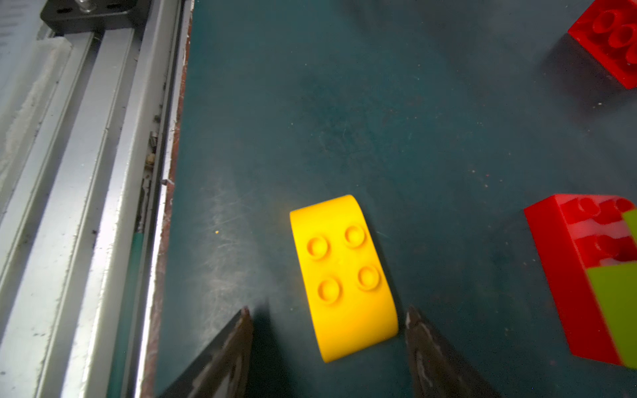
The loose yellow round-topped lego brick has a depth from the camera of 91 mm.
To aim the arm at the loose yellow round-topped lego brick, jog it 7 mm right and 20 mm up.
